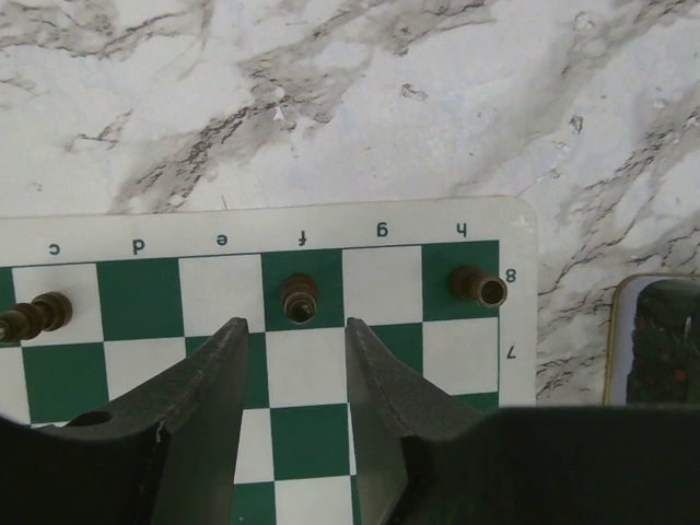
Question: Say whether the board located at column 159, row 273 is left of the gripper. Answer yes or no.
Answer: Yes.

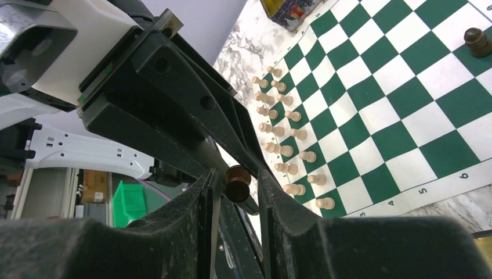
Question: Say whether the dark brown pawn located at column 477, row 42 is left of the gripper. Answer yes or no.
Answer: No.

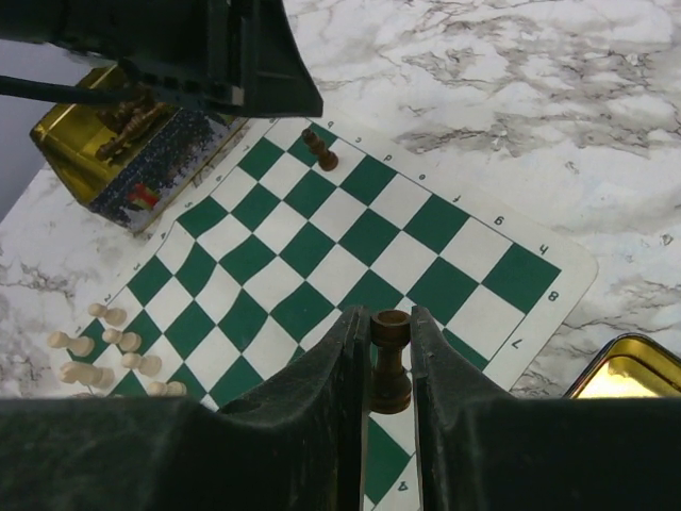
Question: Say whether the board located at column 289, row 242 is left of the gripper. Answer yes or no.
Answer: Yes.

